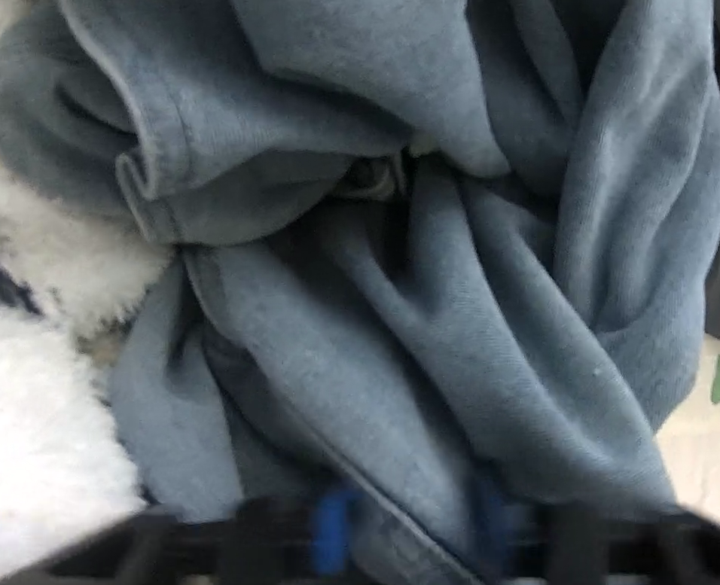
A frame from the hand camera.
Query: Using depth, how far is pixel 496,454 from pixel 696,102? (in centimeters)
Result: 9.5 centimeters.
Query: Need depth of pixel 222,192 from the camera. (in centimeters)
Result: 12.1 centimeters.
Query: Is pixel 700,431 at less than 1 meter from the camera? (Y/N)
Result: Y.
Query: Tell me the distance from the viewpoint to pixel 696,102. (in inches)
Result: 4.3 inches.
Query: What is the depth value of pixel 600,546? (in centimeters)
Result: 7.3 centimeters.
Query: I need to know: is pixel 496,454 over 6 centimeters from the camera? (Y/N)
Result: Y.
